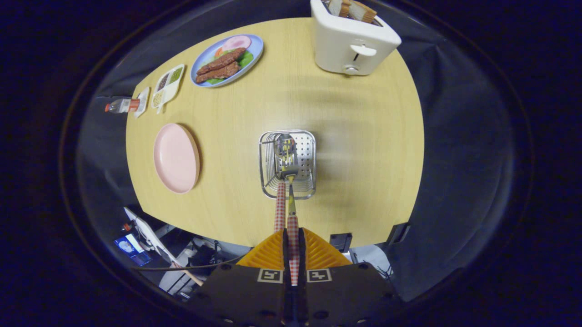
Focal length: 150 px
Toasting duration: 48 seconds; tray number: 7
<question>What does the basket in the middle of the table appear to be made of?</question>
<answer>Shiny metal</answer>
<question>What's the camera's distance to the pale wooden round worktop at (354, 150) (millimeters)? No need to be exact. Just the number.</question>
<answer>280</answer>
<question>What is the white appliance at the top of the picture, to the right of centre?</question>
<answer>A toaster</answer>
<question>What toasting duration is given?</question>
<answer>48 seconds</answer>
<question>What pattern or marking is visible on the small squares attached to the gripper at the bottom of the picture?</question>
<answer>The squares bear black-and-white, block-like marker patterns.</answer>
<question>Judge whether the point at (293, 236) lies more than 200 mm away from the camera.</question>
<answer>No.</answer>
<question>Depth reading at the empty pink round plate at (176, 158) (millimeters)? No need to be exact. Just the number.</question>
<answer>311</answer>
